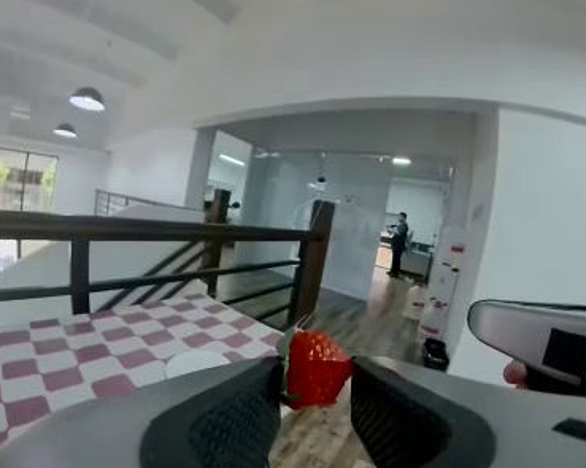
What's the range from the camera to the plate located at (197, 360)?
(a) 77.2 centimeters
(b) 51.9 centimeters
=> b
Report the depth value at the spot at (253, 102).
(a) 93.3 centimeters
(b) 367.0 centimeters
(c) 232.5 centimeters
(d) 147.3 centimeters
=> c
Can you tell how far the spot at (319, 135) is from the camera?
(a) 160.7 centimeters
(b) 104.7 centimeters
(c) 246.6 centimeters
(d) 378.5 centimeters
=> d
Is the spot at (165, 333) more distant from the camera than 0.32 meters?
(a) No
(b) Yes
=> b
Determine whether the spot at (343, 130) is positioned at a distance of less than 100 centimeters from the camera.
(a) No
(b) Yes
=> a
